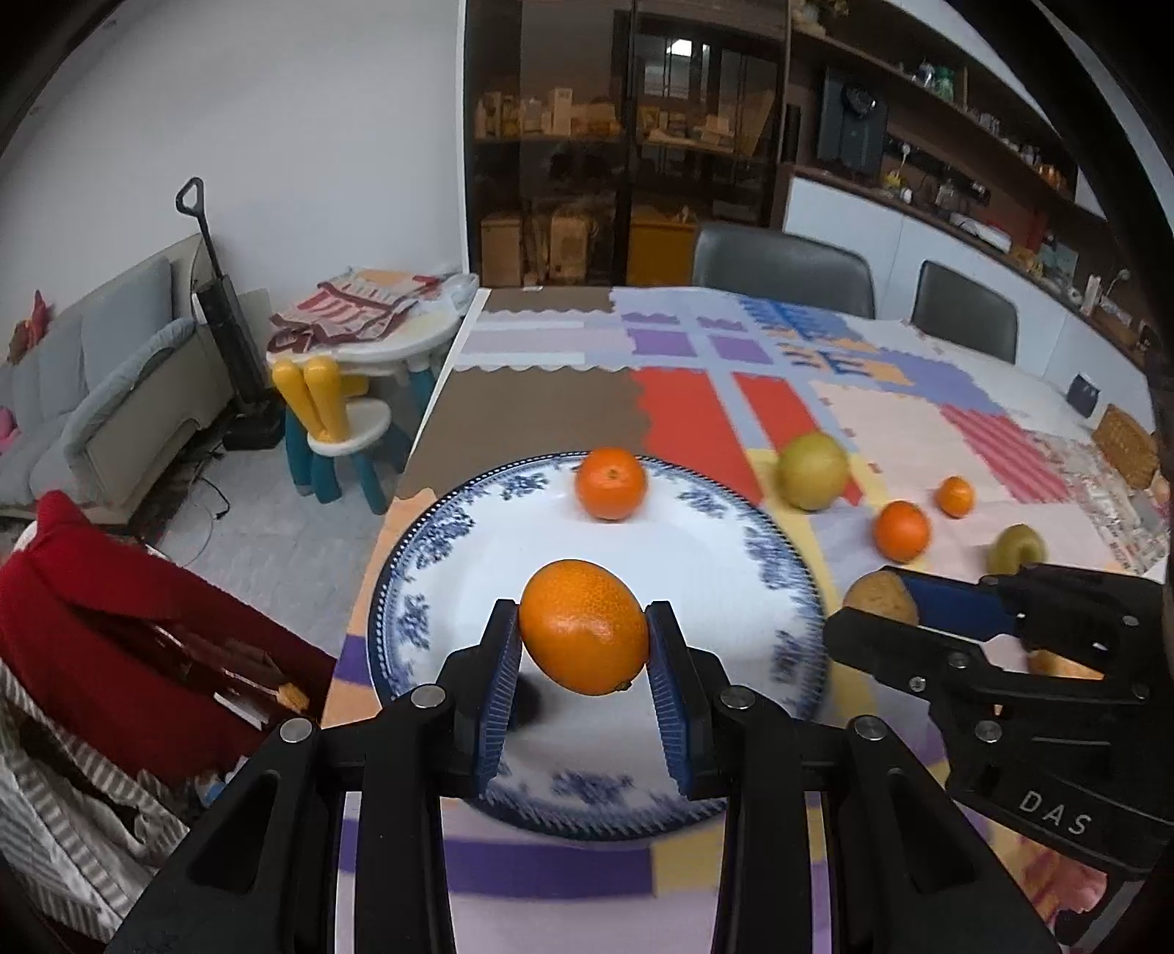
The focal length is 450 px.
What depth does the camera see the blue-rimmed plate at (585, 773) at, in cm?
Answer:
Maybe 14.7 cm.
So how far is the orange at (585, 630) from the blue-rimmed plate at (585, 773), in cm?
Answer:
roughly 8.5 cm
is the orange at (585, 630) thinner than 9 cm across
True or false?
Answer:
True.
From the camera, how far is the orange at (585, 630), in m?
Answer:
Around 0.103 m.
